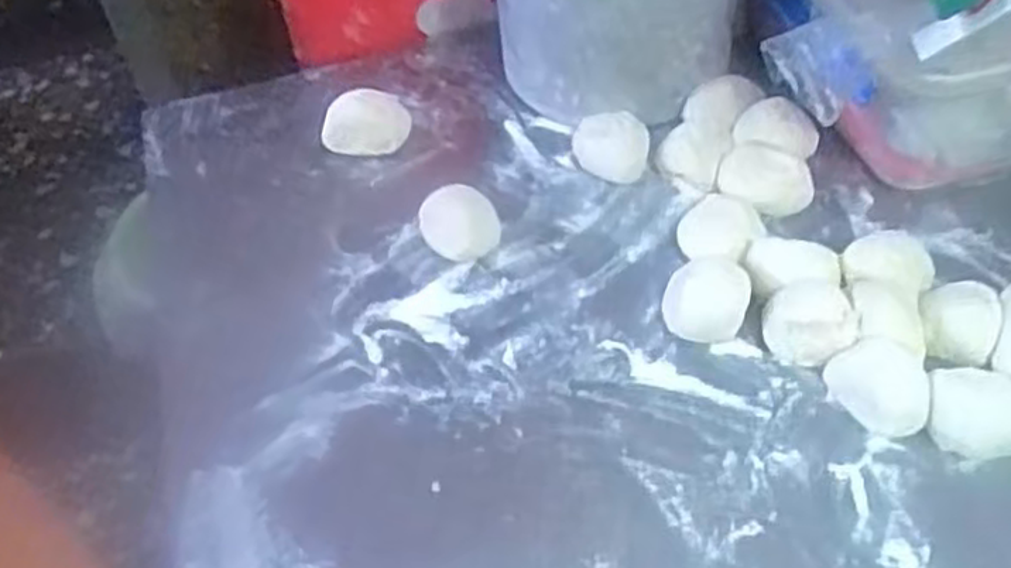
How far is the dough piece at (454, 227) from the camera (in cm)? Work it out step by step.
Endpoints: (418, 223), (501, 224)
Actual span ≈ 6.1 cm
Span in the image = sqrt((501 - 418)^2 + (224 - 223)^2) = 83 px
Focal length ≈ 970 px
Distance from the camera = focal length * actual span / span in the image = 970 * 6.1 / 83 = 71.3 cm
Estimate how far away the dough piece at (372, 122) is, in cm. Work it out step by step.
Endpoints: (322, 122), (412, 122)
Actual span ≈ 7.5 cm
Span in the image = 412 - 322 = 90 px
Distance from the camera = focal length * actual span / span in the image = 970 * 7.5 / 90 = 80.8 cm
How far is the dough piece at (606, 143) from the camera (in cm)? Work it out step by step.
Endpoints: (571, 147), (649, 147)
Actual span ≈ 6.2 cm
Span in the image = 649 - 571 = 78 px
Distance from the camera = focal length * actual span / span in the image = 970 * 6.2 / 78 = 77.1 cm
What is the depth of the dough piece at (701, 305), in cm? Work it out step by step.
Endpoints: (661, 299), (751, 299)
Actual span ≈ 6.1 cm
Span in the image = 751 - 661 = 90 px
Distance from the camera = focal length * actual span / span in the image = 970 * 6.1 / 90 = 65.7 cm
